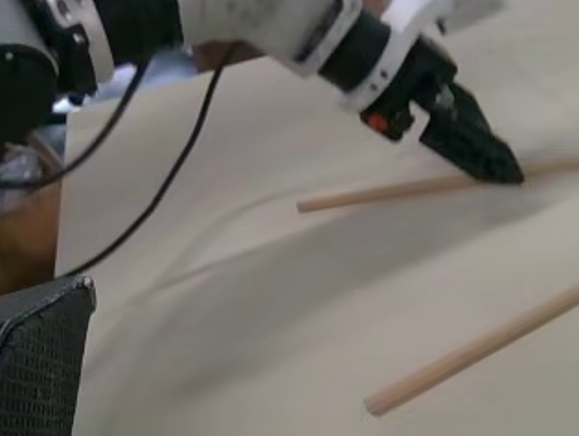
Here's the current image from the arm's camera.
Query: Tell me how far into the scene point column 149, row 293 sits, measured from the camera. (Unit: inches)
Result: 17.5 in
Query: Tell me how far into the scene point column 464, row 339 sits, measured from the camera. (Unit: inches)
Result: 14.6 in
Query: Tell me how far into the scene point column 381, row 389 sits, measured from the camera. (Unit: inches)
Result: 13.8 in
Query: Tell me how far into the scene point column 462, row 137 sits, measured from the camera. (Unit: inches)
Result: 18.3 in
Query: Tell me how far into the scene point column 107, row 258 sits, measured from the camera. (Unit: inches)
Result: 19.0 in
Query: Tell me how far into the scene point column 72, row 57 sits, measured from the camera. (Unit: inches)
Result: 13.6 in
